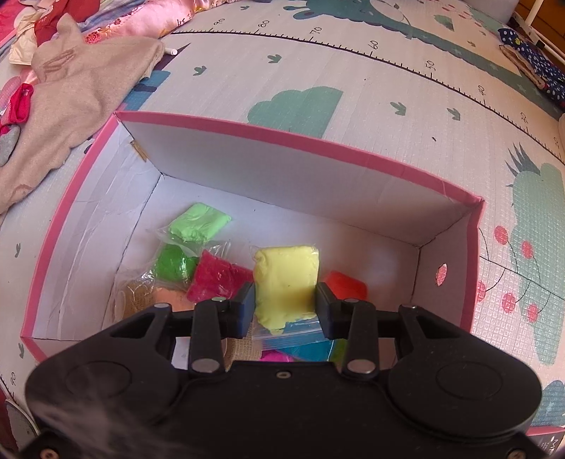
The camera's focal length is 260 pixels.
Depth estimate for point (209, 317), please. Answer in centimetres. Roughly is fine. Approximately 8 centimetres.
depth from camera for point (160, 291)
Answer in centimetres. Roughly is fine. Approximately 20 centimetres.
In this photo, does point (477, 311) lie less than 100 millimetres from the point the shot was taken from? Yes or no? No.
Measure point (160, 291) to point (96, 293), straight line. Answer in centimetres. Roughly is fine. Approximately 8 centimetres.
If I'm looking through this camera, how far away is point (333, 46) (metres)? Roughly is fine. Approximately 0.34 metres.
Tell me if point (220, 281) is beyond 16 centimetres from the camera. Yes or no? Yes.
